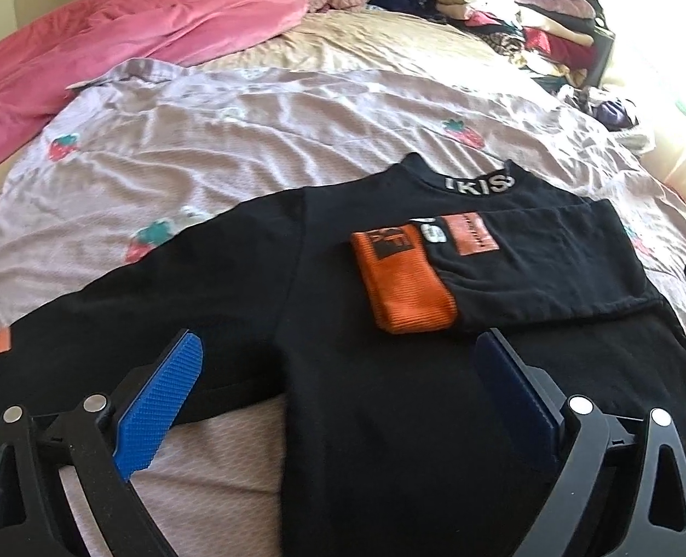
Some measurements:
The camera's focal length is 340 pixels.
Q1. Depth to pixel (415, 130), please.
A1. 396 millimetres

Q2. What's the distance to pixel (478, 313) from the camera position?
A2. 217 millimetres

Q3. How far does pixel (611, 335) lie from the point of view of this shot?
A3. 229 millimetres

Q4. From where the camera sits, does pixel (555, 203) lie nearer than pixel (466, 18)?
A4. Yes

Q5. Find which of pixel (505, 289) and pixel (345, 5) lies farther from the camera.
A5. Pixel (345, 5)

